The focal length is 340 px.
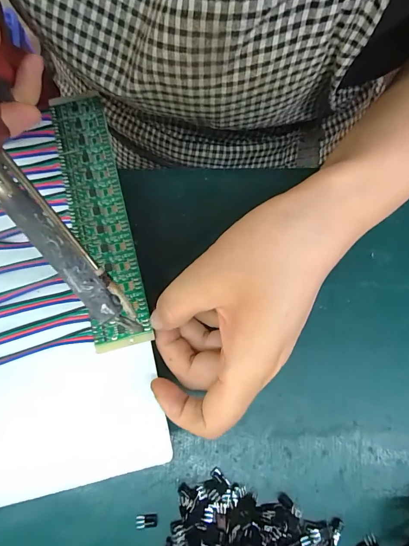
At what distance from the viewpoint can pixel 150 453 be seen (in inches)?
6.85

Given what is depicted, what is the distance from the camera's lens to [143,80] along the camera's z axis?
7.06 inches

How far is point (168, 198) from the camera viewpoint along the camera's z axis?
9.73 inches

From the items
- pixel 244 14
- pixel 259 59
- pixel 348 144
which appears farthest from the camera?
pixel 348 144

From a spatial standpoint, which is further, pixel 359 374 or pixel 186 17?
pixel 359 374

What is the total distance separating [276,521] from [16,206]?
0.21 meters

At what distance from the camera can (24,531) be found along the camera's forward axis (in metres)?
0.19

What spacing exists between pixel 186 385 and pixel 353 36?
189 mm

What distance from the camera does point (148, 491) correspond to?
20.1 centimetres

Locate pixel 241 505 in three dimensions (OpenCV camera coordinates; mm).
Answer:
(21, 134, 194)

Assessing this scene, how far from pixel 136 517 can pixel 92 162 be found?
0.702 feet

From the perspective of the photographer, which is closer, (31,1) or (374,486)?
(31,1)

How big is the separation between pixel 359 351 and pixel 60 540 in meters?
0.21

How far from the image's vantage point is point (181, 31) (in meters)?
0.15

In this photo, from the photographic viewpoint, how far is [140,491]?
20.1 centimetres

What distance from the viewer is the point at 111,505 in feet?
0.65

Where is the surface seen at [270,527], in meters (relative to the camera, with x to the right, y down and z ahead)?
(0.036, 0.142, 0.189)

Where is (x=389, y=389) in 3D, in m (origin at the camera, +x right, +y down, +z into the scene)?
(0.117, 0.074, 0.217)

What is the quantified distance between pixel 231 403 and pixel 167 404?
0.04m

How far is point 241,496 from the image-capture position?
0.646 feet

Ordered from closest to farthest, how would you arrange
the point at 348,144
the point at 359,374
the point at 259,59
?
the point at 259,59
the point at 348,144
the point at 359,374

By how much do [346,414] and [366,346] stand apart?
0.04 m
